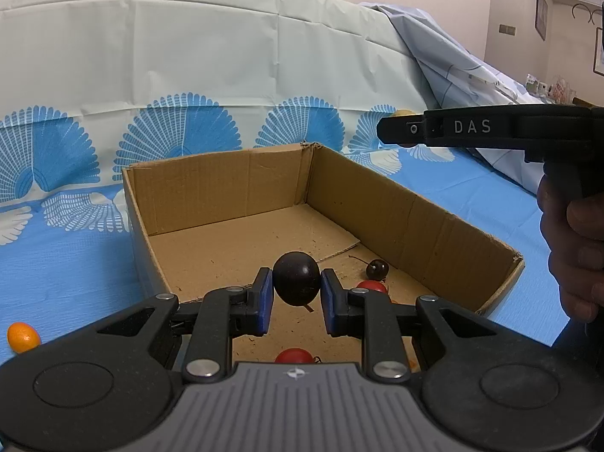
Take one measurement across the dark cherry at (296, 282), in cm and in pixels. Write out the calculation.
True span: about 2.6 cm
Edge pixels: (296, 251), (296, 306)
Span in the image = 306 - 251 = 55 px
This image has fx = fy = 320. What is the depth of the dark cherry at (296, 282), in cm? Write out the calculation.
Depth = focal length * true span / span in the image = 320 * 2.6 / 55 = 15.1 cm
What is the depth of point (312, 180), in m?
0.49
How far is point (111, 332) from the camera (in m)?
0.07
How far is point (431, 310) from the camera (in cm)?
8.6
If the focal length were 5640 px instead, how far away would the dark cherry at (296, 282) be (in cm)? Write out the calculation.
Depth = focal length * true span / span in the image = 5640 * 2.6 / 55 = 266.6 cm
